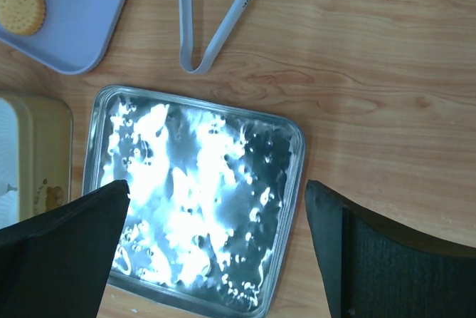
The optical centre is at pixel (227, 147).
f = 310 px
the fingertips are the origin. camera axes are x right, y down, z forward. where is the cookie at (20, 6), in inches?

(-7.1, -5.8, 4.8)

